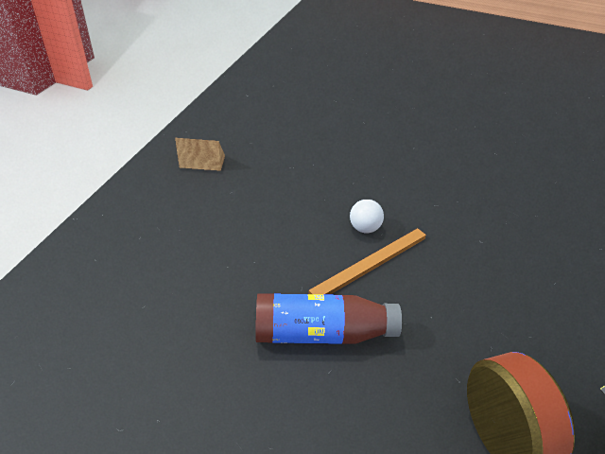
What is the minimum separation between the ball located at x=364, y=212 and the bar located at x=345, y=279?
~22 mm
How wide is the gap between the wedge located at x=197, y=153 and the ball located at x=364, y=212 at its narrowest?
~183 mm
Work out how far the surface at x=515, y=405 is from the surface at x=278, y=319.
~196 mm
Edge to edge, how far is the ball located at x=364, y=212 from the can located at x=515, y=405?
~198 mm
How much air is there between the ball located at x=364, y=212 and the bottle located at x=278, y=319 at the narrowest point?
~107 mm
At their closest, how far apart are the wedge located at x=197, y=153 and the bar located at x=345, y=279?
~225 mm
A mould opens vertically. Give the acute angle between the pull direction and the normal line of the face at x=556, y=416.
~33 degrees
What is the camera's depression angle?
~43 degrees
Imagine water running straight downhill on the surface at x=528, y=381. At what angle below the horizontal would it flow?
~3 degrees
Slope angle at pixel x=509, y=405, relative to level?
~90 degrees
